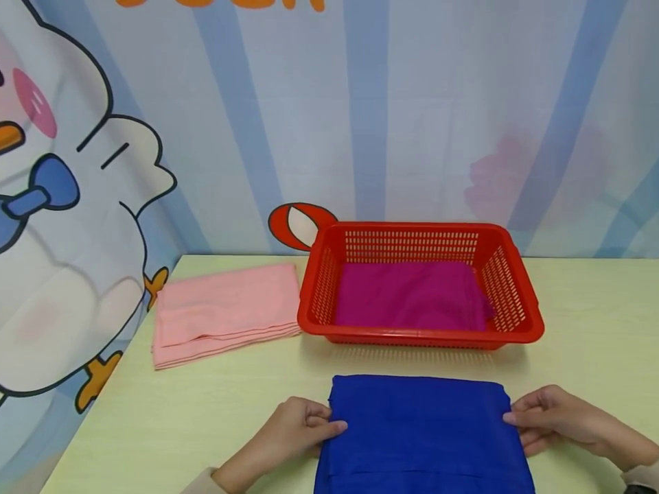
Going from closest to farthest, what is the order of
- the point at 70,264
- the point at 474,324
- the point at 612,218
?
the point at 70,264 → the point at 474,324 → the point at 612,218

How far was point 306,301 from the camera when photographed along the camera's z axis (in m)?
0.538

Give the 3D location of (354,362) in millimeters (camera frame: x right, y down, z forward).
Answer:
(41, 205, 570)

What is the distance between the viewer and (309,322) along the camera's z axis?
1.672ft

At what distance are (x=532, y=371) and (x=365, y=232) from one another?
1.252ft

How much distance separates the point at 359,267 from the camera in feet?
2.226

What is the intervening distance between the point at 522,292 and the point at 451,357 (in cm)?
16.1

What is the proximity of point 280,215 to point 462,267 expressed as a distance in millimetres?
361

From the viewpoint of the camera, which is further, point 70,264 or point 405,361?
point 405,361

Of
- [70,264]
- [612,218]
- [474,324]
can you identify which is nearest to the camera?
[70,264]

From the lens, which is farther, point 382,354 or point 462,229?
point 462,229

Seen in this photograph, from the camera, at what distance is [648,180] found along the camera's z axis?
54.5 centimetres

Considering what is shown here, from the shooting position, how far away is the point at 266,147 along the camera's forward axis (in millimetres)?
583

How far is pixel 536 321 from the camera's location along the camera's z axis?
0.475 m

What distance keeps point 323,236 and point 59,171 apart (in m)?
0.380

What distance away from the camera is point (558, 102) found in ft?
1.536

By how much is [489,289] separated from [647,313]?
25.8 cm

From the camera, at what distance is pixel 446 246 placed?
69.2 cm

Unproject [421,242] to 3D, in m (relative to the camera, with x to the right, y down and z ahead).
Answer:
(0.182, -0.011, 0.694)

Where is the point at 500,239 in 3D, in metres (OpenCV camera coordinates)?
(0.303, -0.015, 0.609)

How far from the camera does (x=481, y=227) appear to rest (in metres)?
0.631

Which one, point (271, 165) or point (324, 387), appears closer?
point (324, 387)

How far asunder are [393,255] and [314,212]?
0.178 m
